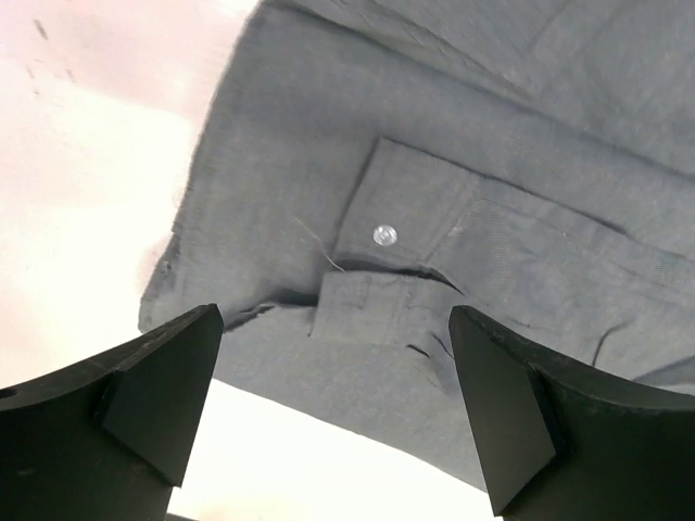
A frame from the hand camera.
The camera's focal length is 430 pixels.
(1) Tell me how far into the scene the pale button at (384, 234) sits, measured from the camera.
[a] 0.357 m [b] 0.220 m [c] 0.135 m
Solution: [b]
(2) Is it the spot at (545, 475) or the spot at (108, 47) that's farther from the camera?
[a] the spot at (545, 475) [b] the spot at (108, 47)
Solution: [b]
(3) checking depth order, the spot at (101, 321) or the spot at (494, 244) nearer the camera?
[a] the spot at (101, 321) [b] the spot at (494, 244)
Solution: [b]
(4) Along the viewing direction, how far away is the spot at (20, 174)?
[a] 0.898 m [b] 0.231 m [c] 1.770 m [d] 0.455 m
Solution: [b]
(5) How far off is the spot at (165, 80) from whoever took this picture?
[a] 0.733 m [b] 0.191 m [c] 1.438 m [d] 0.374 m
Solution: [b]
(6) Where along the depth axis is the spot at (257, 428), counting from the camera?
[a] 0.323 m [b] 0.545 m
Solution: [a]
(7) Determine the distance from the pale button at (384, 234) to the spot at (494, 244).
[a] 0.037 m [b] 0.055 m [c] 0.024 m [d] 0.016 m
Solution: [b]
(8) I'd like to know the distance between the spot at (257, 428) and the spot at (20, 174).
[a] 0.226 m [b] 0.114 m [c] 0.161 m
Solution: [a]
